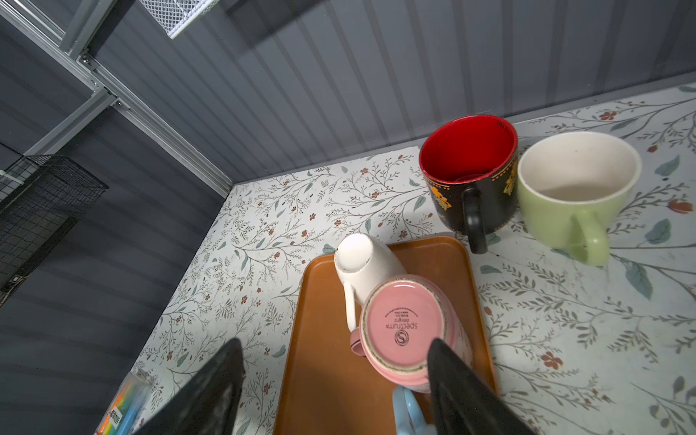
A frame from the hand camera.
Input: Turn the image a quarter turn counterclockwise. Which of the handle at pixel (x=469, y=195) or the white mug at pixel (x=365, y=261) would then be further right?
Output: the white mug
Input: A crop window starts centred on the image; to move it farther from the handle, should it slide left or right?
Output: left
